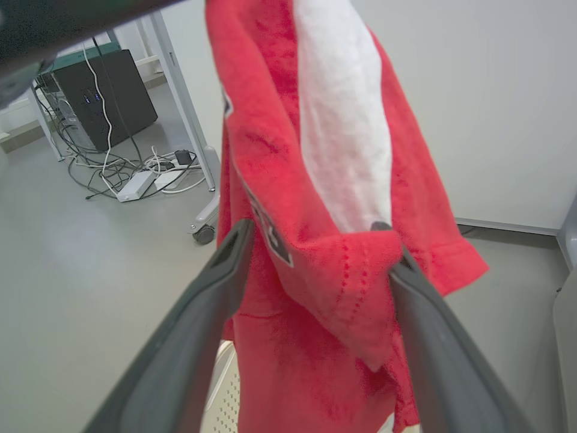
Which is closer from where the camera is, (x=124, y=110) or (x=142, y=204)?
(x=142, y=204)

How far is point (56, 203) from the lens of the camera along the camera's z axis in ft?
4.489

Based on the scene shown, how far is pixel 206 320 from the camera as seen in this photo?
71 mm

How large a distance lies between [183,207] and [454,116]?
94.5 centimetres

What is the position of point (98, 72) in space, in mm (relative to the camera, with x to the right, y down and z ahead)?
(-1041, -792, 1659)

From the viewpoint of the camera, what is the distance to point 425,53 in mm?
527

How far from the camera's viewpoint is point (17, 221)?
4.281ft

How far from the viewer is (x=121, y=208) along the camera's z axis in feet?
3.992

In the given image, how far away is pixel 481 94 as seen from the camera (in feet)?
1.723

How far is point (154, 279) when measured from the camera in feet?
2.815

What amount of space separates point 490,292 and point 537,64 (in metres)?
0.467

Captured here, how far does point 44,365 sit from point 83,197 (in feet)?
2.815

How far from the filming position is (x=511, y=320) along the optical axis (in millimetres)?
559

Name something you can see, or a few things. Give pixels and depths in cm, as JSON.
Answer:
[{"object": "dark cabinet", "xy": [107, 96], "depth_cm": 172.2}]

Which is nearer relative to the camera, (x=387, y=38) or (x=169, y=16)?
(x=387, y=38)

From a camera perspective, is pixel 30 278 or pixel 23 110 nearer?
pixel 30 278

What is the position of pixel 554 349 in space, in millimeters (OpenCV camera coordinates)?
(504, 255, 499)

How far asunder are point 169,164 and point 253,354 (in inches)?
54.54
